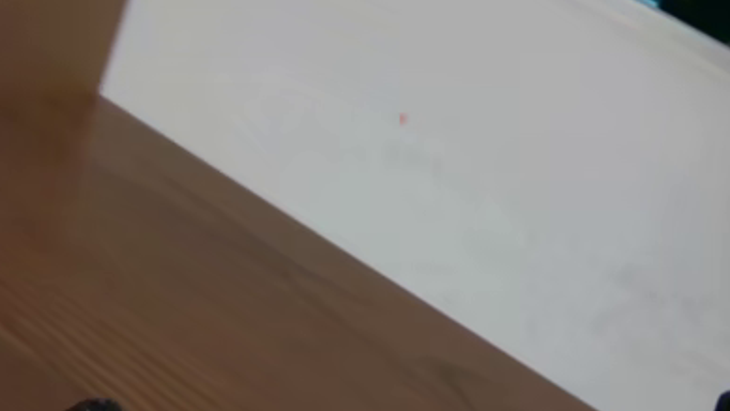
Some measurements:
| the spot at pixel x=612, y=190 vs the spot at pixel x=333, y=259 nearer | the spot at pixel x=612, y=190 |
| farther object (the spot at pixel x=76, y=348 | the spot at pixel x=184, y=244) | the spot at pixel x=184, y=244 |
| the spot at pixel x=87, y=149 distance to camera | 650 mm |
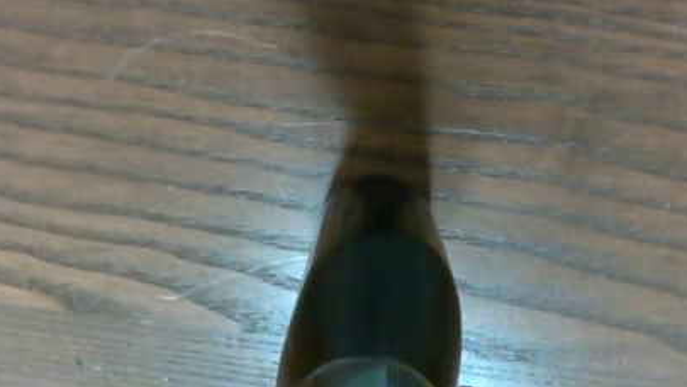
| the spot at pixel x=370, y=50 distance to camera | 153 mm |
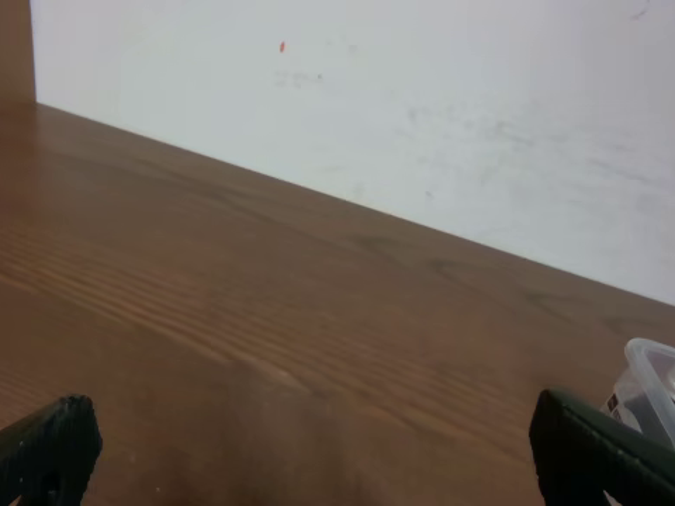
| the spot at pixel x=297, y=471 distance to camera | 270 mm |
